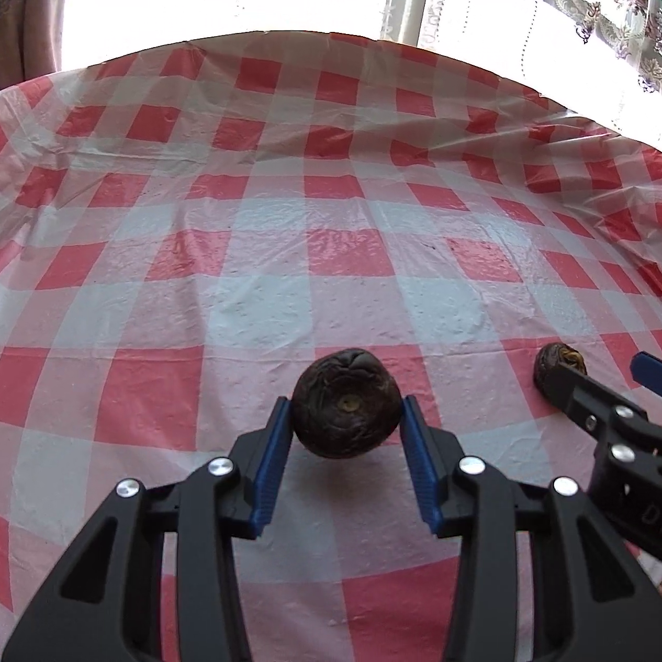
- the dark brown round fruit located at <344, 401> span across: 3.9cm
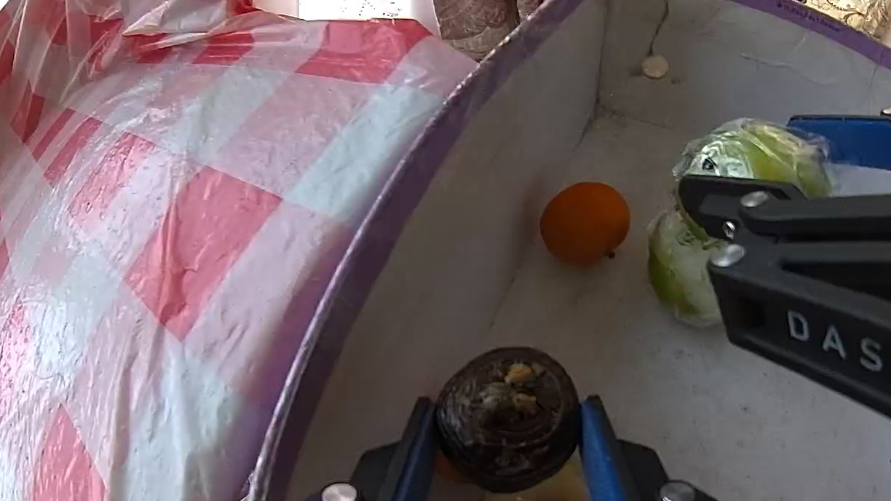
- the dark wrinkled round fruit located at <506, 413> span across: 3.8cm
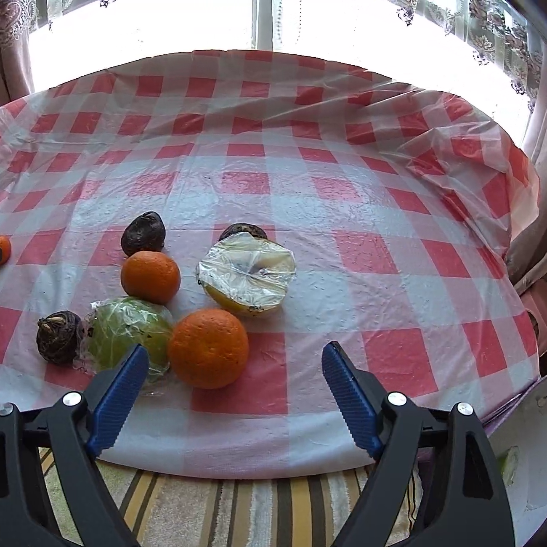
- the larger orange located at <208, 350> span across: 4.2cm
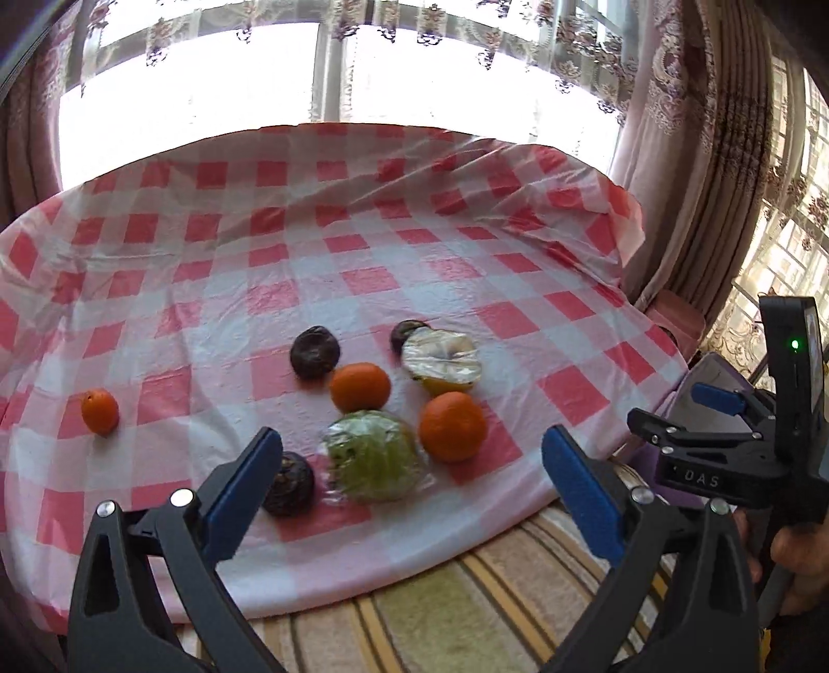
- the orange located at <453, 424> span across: 4.2cm
